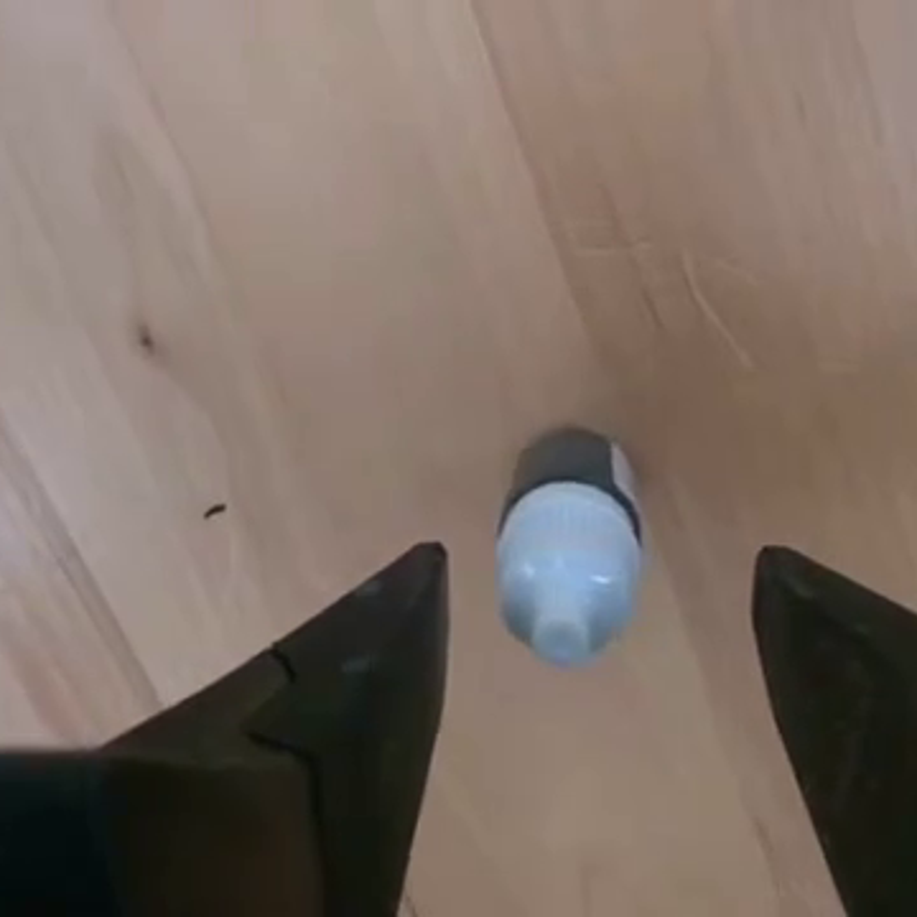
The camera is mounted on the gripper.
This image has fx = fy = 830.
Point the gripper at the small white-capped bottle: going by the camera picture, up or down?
up
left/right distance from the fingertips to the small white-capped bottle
left 0.7 centimeters
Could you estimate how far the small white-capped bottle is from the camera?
9.5 centimeters
